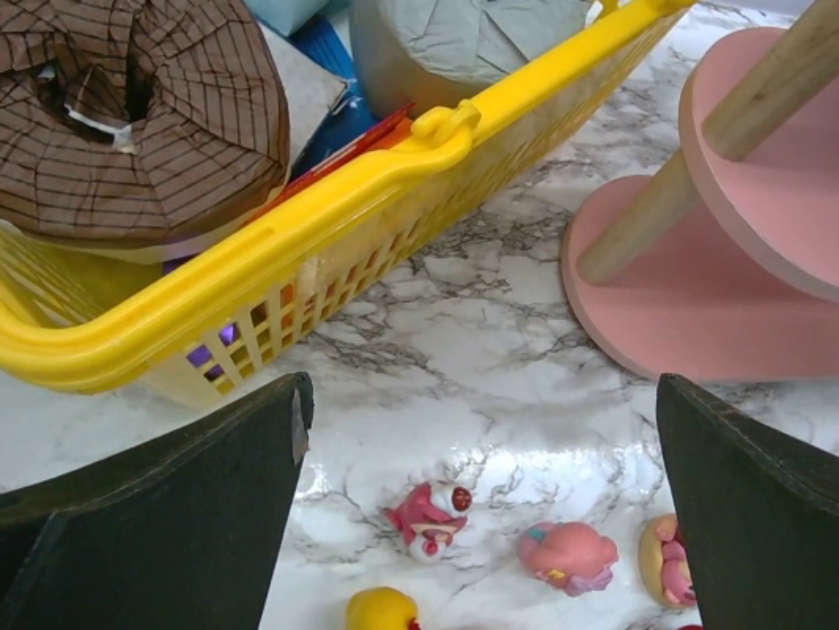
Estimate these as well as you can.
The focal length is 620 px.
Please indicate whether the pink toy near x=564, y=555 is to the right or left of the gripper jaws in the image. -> right
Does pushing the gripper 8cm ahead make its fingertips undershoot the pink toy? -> nope
